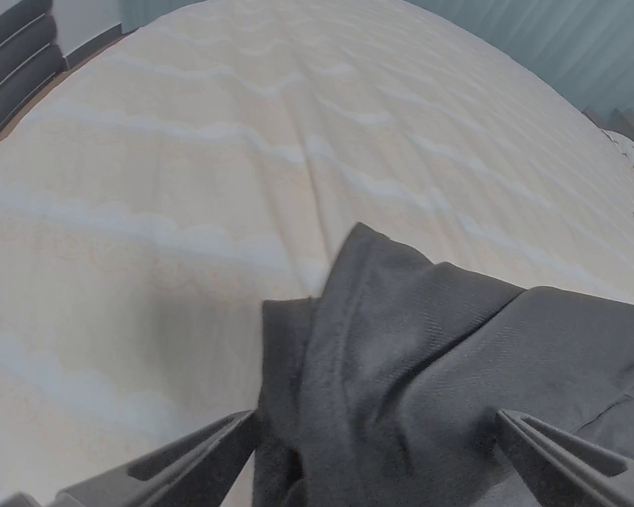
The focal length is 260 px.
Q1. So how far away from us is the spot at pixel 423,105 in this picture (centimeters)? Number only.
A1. 23.1

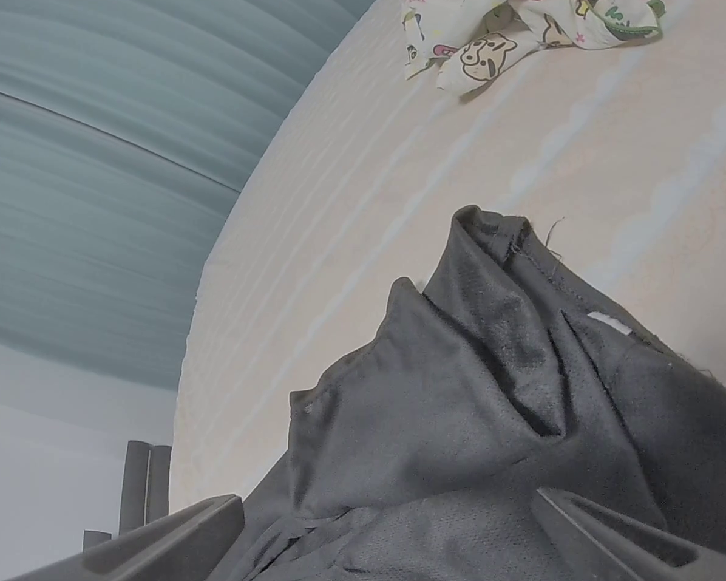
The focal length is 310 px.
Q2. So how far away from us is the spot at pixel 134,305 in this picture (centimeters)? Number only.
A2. 170.6

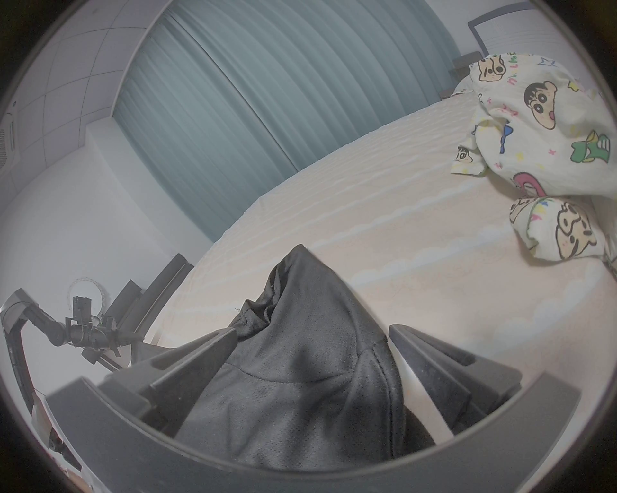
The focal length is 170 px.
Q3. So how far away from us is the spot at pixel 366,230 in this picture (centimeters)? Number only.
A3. 18.9

